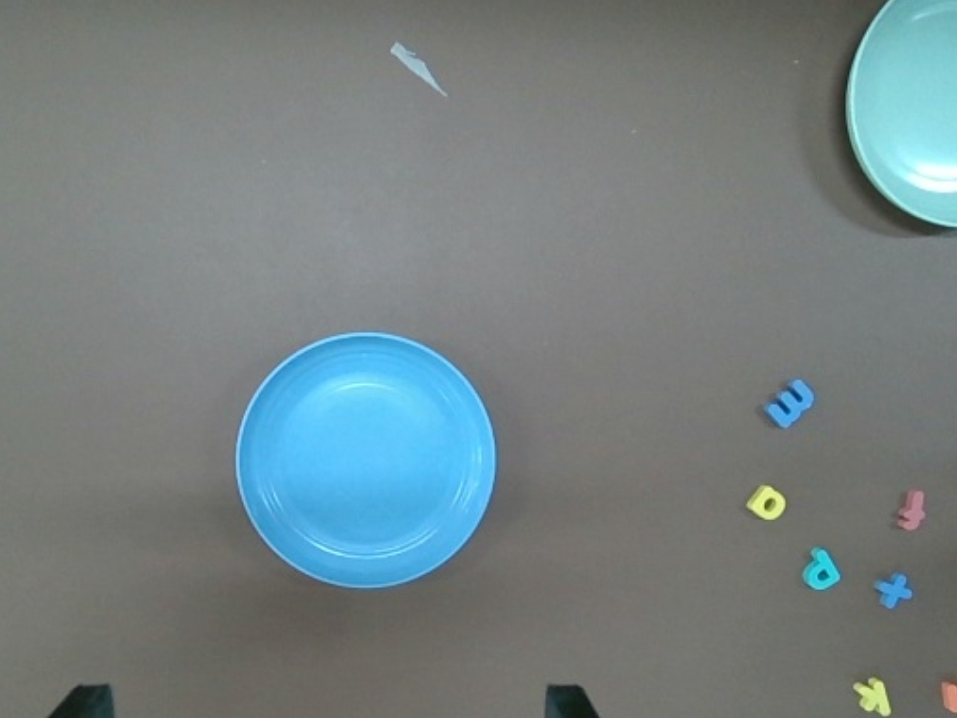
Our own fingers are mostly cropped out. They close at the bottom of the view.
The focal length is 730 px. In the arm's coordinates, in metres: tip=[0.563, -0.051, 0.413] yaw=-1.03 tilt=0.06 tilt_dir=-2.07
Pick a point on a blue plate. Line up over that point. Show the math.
Blue plate: pixel (365, 439)
Spot straight below the gripper: (349, 430)
Offset right in the picture ≈ 0.012 m
Offset up in the picture ≈ -0.007 m
Picture right, in the arm's axes = (cos(yaw), sin(yaw)) = (cos(-1.03), sin(-1.03)) = (0.515, -0.857)
Picture up, in the arm's axes = (-sin(yaw), cos(yaw)) = (0.857, 0.515)
Move = offset right × picture right + offset up × picture up = 0.012 × (0.515, -0.857) + (-0.007) × (0.857, 0.515) = (0.000, -0.014) m
Goal = tip + move = (0.563, -0.051) + (0.000, -0.014) = (0.563, -0.065) m
Length of the move = √(0.000² + (-0.014)²) = 0.014 m
Lined up before the move (within 0.02 m)? 0.014 < 0.02, so yes
